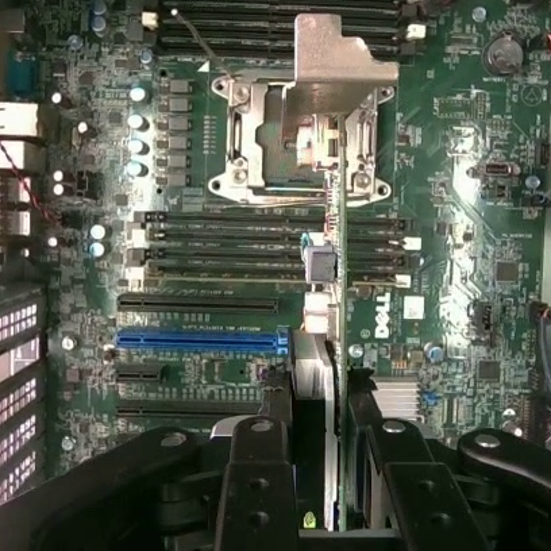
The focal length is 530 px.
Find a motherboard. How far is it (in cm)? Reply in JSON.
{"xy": [191, 253], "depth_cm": 29.9}
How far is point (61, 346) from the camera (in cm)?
30.3
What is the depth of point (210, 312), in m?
0.300
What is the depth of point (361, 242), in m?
0.301
